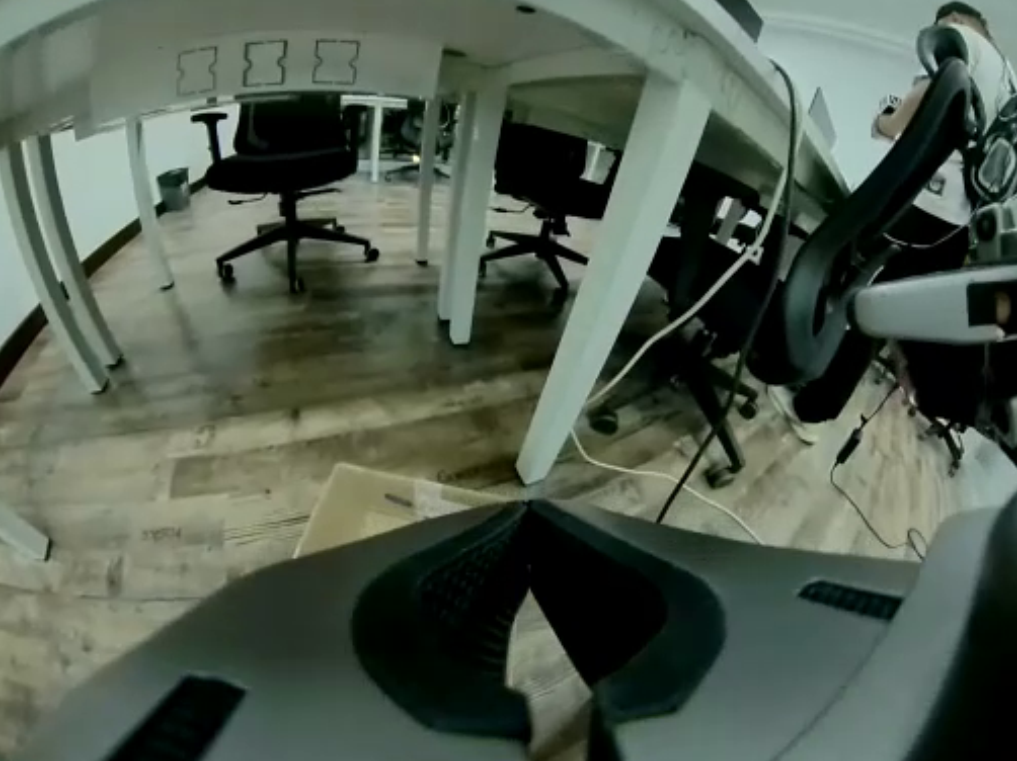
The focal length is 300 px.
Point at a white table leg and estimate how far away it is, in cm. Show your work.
Location: (606, 251)
Opposite edges: (583, 275), (637, 293)
Span in the image = sqrt((637 - 583)^2 + (293 - 275)^2) = 57 px
Actual span ≈ 6.8 cm
Depth = focal length * actual span / span in the image = 300 * 6.8 / 57 = 35.8 cm
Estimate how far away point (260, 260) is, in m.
1.06
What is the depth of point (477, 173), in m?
0.63
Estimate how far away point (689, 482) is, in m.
0.69
